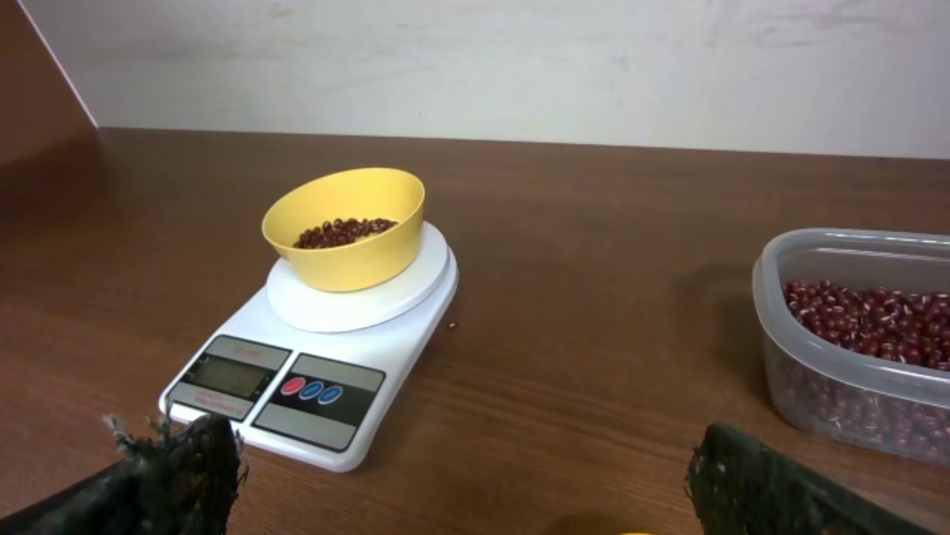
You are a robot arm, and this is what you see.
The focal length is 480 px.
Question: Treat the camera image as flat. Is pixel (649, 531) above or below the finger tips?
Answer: Below.

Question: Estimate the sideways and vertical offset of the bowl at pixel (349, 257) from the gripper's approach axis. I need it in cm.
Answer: 7.9 centimetres left / 5.2 centimetres down.

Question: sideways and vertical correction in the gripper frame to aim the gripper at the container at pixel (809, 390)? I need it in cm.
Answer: 16.8 centimetres right / 8.4 centimetres down.

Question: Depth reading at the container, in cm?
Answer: 23.9 centimetres.

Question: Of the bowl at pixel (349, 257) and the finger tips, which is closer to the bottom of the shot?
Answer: The finger tips.

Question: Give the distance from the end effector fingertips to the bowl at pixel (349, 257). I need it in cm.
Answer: 23.2 centimetres.

